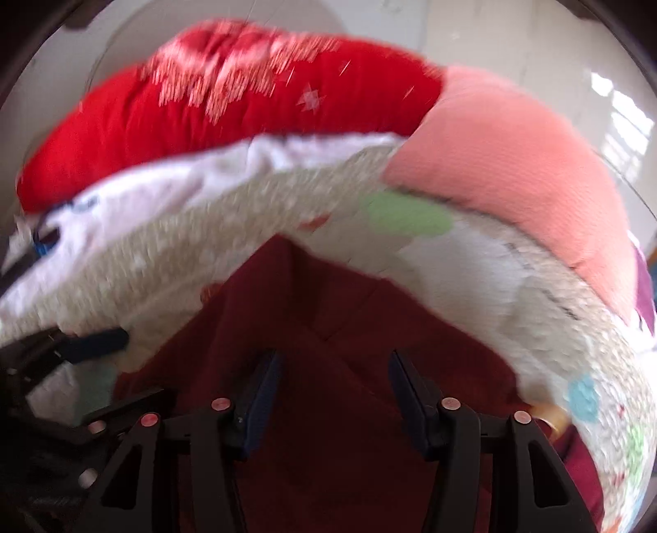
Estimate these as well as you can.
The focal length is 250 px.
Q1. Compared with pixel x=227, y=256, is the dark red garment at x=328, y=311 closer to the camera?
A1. yep

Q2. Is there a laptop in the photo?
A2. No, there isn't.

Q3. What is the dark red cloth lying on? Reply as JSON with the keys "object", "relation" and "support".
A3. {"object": "dark red cloth", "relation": "on", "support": "patterned quilt"}

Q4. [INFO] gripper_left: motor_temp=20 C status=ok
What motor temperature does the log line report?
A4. 20 C

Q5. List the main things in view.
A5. Red cushion, pink cushion, patterned quilt, dark red cloth, black grippers, tiled floor

